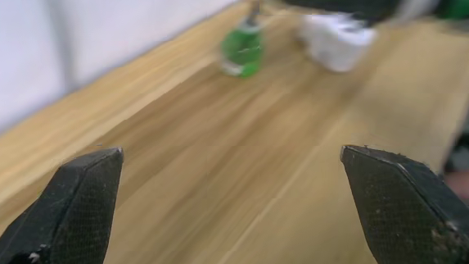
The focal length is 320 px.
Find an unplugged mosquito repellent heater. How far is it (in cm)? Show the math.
Position in the image: (338, 41)
Edge pixels: (303, 16), (363, 56)
Size in the image = √((363 - 303)² + (56 - 16)²) = 72 px
Actual size ≈ 8.0 cm
Distance = focal length · actual size / size in the image = 320 · 8.0 / 72 = 35.6 cm
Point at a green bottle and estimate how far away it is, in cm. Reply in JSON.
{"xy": [241, 49], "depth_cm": 32.9}
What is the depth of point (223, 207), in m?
0.262
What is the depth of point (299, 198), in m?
0.273
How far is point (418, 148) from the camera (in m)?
0.328
